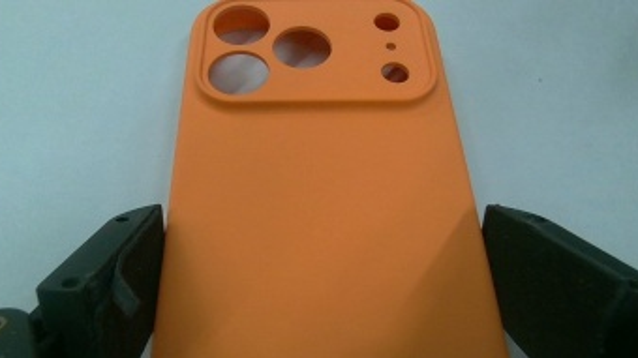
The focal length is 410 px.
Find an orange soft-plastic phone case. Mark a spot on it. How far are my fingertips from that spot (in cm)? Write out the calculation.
Where the fingertips would meet: pixel (314, 252), depth ≈ 11.4 cm
Orange soft-plastic phone case: pixel (331, 345), depth ≈ 7.6 cm
Ahead = object depth - fingertip depth = 7.6 - 11.4 = -3.8 cm
Right of the fingertips ≈ 0.0 cm
Down from the fingertips ≈ 1.5 cm
Total distance = sqrt(ahead^2 + right^2 + down^2) = sqrt((-3.8)^2 + 0.0^2 + 1.5^2) = 4.1 cm
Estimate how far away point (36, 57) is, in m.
0.137
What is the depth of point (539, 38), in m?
0.135
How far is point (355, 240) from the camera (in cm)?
8.4
